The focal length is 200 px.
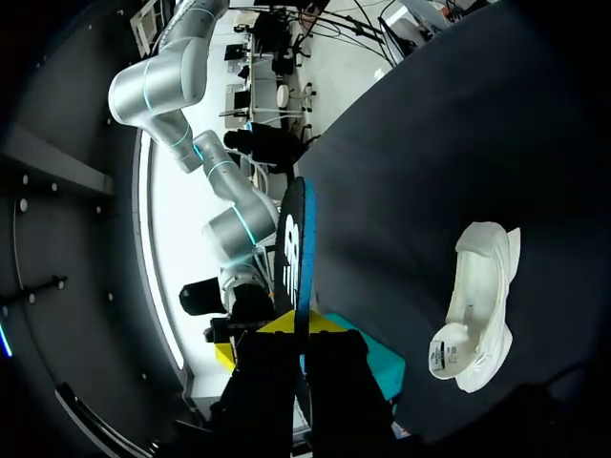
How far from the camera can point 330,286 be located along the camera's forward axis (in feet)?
2.542

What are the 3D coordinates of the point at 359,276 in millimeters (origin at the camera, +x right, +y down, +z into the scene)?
(165, 125, 576)

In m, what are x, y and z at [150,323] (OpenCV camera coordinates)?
(-2.438, 1.428, 2.275)

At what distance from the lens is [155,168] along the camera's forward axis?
2.569 m

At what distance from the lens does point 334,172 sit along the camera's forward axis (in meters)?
0.627

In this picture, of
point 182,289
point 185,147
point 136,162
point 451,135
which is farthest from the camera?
point 136,162

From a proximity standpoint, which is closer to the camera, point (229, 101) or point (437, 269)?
point (437, 269)

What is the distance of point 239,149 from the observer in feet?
6.200

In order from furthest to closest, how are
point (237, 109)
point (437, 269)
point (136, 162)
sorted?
1. point (237, 109)
2. point (136, 162)
3. point (437, 269)

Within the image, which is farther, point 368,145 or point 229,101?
point 229,101

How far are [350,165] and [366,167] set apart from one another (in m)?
0.068

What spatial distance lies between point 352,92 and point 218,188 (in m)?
1.735

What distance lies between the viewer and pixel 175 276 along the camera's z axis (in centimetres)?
274.9

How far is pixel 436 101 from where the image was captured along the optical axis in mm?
238

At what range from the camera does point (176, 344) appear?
96.83 inches

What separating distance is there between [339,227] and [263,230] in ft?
1.030

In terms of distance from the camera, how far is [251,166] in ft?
9.166

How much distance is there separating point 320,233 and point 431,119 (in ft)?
1.963

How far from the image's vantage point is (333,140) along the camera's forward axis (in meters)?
0.598

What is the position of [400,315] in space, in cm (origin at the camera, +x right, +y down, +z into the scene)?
(23.2, 19.5, 41.7)

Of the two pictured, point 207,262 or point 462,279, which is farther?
point 207,262

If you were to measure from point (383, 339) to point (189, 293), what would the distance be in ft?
7.020

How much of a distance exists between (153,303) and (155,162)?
7.490 feet
